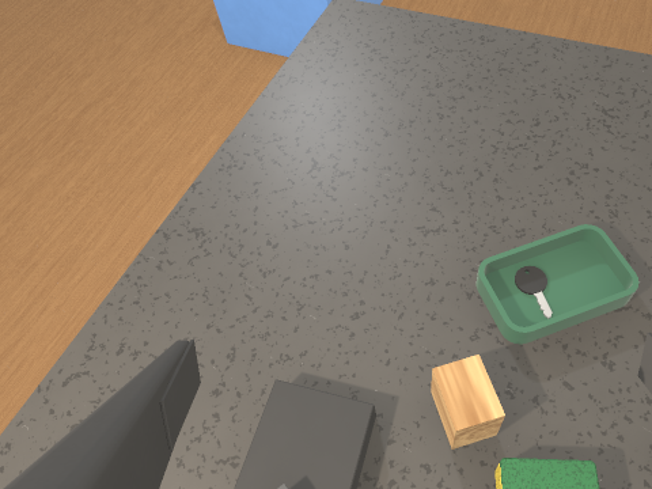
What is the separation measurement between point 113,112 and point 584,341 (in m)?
1.72

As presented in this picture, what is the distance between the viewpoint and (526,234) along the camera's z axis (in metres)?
0.48

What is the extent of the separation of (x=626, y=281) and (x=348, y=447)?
25.7 centimetres

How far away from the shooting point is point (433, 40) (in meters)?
0.65

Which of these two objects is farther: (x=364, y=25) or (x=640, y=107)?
(x=364, y=25)

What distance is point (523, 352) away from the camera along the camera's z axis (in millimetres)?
418

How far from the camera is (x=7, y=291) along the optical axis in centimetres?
146.3

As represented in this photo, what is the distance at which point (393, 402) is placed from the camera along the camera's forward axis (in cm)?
41.2

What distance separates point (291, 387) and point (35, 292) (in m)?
1.26

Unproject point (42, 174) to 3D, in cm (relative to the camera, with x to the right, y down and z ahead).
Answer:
(-83.2, -20.6, 168.8)

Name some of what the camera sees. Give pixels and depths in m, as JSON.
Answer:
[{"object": "block", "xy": [466, 401], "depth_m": 0.357}, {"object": "key", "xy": [533, 285], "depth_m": 0.442}, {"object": "tray", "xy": [569, 285], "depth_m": 0.440}]

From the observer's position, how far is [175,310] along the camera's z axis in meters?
0.48

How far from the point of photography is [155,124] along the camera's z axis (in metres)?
1.75

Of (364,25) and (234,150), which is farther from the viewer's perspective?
(364,25)

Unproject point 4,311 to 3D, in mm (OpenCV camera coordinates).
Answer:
(-794, 167, 1428)

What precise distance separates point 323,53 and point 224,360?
0.39 meters

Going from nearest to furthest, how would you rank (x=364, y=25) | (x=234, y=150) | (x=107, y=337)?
1. (x=107, y=337)
2. (x=234, y=150)
3. (x=364, y=25)

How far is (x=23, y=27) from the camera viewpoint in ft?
7.05
